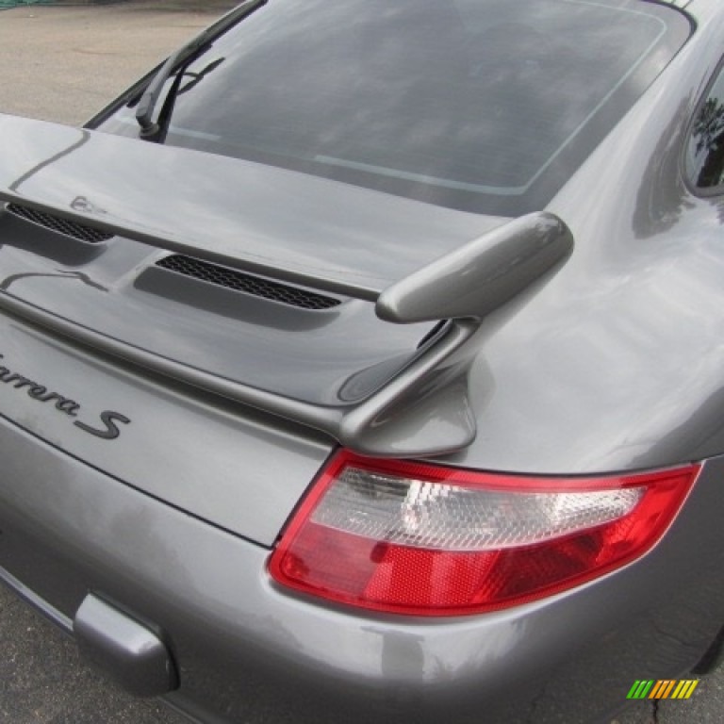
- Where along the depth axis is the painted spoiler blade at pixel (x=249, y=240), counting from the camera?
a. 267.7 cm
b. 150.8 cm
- b. 150.8 cm
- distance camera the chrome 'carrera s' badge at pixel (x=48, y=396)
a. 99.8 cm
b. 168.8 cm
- b. 168.8 cm
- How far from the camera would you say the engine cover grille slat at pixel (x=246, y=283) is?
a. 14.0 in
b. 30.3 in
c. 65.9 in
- c. 65.9 in
